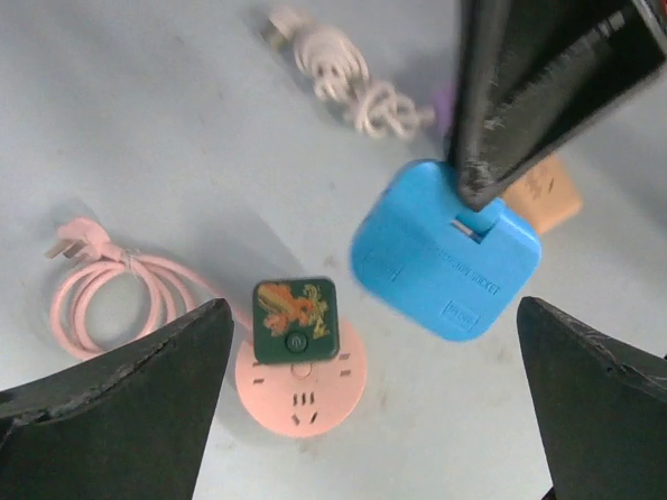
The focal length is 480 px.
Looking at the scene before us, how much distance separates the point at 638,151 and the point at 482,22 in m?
0.41

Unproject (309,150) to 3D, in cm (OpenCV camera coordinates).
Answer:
(-2.1, -9.2, 45.4)

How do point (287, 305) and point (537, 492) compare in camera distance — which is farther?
point (537, 492)

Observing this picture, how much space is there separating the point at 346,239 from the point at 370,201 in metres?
0.04

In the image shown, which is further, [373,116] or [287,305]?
[373,116]

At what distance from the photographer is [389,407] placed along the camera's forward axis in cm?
39.7

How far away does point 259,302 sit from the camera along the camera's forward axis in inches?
12.97

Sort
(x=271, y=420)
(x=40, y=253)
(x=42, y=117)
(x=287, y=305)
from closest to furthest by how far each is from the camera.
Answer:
(x=287, y=305)
(x=271, y=420)
(x=40, y=253)
(x=42, y=117)

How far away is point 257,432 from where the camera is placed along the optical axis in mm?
390

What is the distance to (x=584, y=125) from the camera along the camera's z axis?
15.7cm

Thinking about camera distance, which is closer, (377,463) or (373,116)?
(377,463)

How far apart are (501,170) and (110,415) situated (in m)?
0.14

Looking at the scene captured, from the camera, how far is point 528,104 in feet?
0.52

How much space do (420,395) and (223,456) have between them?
165mm

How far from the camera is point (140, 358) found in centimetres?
10.0

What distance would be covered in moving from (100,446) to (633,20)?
0.18 metres

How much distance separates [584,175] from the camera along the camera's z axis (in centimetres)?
45.8

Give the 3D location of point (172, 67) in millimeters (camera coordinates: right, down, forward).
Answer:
(-151, -172, 471)

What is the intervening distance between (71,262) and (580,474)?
419mm

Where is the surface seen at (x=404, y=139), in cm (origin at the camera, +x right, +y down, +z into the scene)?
(6.9, -10.6, 46.0)

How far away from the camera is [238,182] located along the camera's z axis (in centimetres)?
44.4

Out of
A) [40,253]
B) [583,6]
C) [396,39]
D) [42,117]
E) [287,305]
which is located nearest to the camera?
[583,6]

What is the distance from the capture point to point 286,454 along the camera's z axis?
386 millimetres
